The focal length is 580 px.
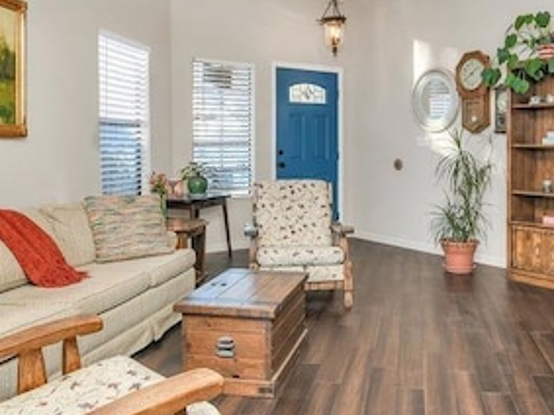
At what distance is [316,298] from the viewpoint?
4594mm

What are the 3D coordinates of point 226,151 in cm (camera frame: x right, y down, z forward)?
(-55, -64, 653)

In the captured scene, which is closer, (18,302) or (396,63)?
(18,302)

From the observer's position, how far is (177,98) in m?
6.08

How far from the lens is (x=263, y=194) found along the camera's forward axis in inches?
185

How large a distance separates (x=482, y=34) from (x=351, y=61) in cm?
187

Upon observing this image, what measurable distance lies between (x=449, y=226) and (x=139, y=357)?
352 centimetres

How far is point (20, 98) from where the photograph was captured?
12.7 feet

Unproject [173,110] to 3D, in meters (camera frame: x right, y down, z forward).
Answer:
(-1.06, -1.02, 6.05)

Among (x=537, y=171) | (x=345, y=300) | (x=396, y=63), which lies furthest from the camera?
(x=396, y=63)

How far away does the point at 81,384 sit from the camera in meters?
1.92

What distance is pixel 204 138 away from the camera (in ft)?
20.9

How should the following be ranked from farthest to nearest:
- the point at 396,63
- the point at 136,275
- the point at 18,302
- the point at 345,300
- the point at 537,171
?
the point at 396,63 > the point at 537,171 > the point at 345,300 > the point at 136,275 > the point at 18,302

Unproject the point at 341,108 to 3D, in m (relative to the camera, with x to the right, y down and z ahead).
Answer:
(0.82, -1.25, 7.16)

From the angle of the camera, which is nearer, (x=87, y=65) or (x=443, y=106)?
(x=87, y=65)

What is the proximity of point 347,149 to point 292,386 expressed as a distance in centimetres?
458

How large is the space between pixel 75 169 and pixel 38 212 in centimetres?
80

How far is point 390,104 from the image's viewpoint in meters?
6.63

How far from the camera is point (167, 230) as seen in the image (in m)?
4.34

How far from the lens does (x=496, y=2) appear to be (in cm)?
537

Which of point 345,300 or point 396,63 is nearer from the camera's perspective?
point 345,300

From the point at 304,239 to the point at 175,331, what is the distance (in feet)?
4.18

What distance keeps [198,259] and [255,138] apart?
1950mm
